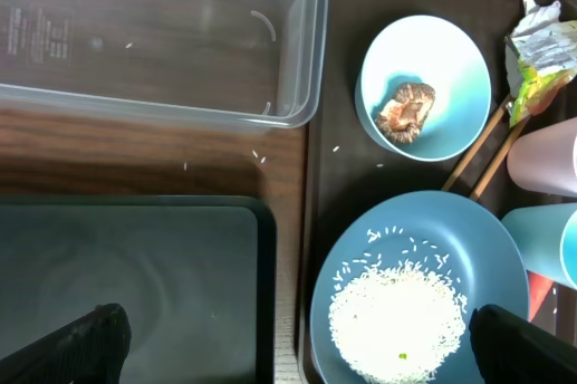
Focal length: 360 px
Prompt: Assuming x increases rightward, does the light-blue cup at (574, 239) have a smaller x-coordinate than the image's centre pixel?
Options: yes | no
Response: no

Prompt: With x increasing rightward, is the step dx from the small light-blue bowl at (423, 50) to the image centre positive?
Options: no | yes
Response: no

